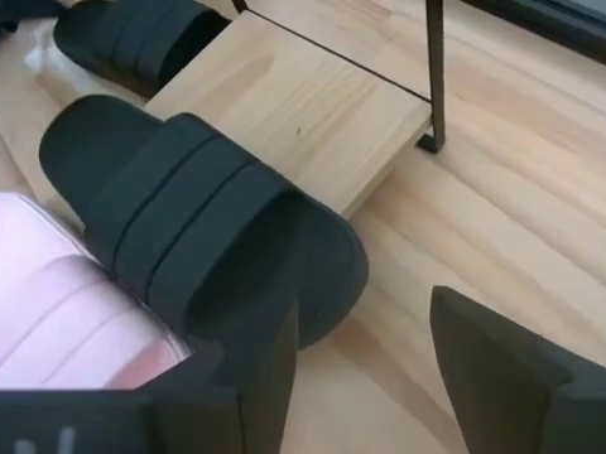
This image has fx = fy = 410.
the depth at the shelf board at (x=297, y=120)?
27.2 centimetres.
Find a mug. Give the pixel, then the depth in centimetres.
Mug not visible.
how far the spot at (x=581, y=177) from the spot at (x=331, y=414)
21.5 centimetres.
